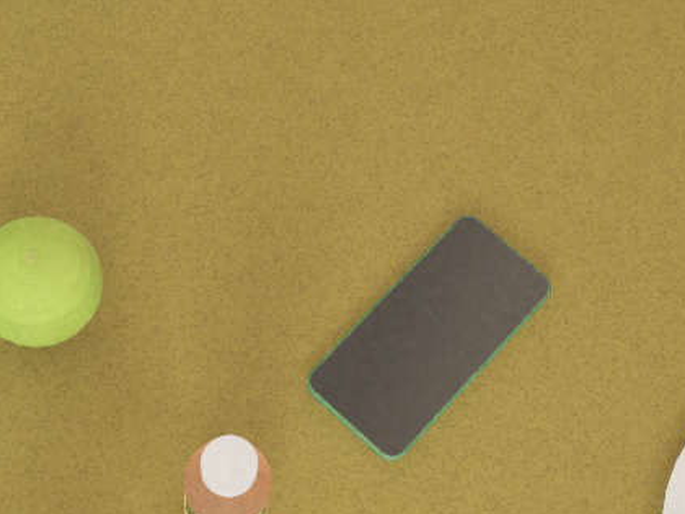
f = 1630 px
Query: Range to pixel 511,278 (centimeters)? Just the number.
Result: 103.8
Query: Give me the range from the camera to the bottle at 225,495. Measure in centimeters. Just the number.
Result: 86.0
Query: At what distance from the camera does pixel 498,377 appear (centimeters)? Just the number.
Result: 102.3
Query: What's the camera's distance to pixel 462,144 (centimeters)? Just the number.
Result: 107.7
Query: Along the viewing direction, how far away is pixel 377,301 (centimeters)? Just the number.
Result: 102.7
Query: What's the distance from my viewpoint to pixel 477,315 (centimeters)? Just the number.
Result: 102.7
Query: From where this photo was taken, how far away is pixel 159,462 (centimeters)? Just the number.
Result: 98.6
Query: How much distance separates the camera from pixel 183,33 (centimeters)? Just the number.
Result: 108.8
